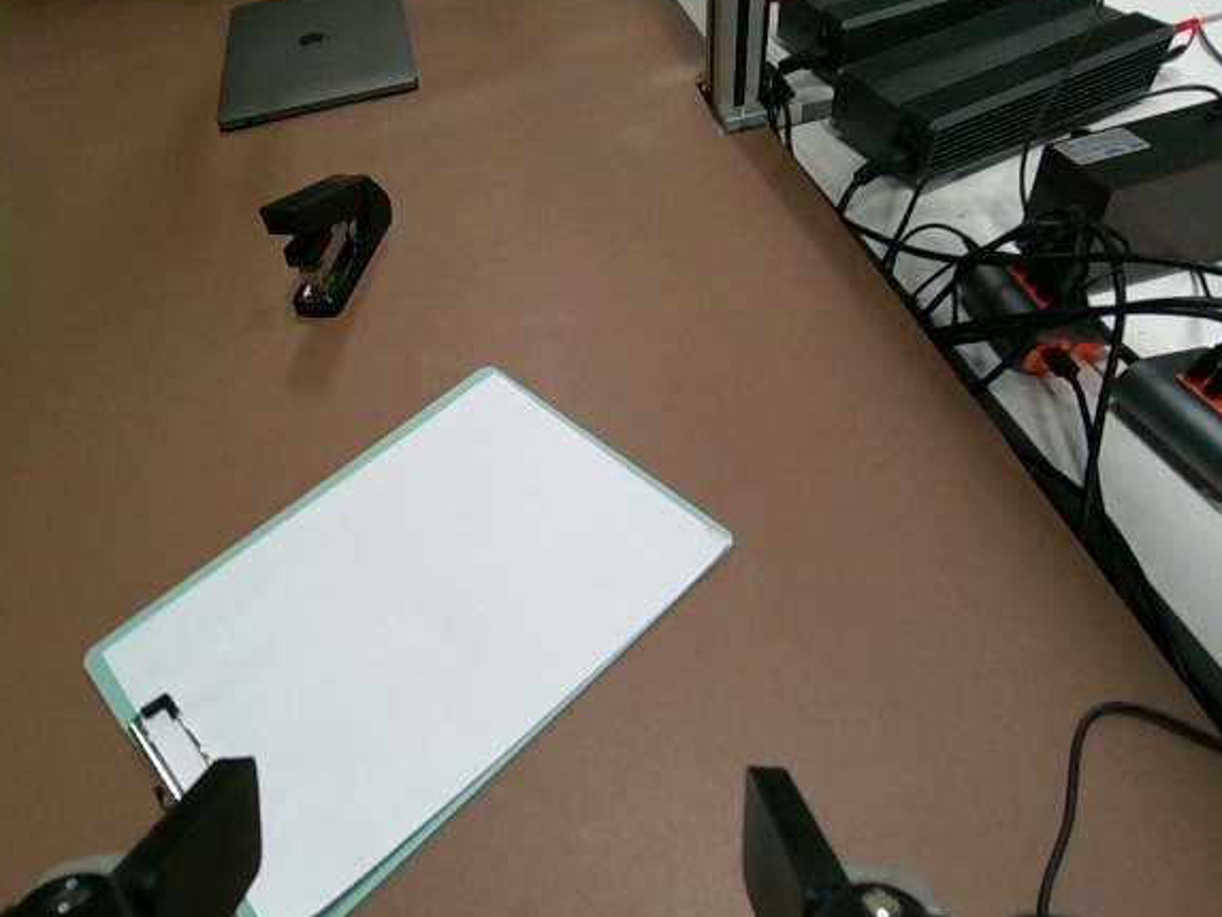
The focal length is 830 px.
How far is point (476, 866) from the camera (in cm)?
37.3
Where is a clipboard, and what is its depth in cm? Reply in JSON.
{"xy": [391, 638], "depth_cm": 45.0}
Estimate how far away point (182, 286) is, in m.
0.684
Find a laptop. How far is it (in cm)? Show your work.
Location: (325, 47)
Edge pixels: (222, 70), (406, 28)
Apparent size = √((406 − 222)² + (70 − 28)²) = 189 px
Real size ≈ 21.2 cm
Depth = focal length × real size / apparent size = 830 × 21.2 / 189 = 93.1 cm
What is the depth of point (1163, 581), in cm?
43.2
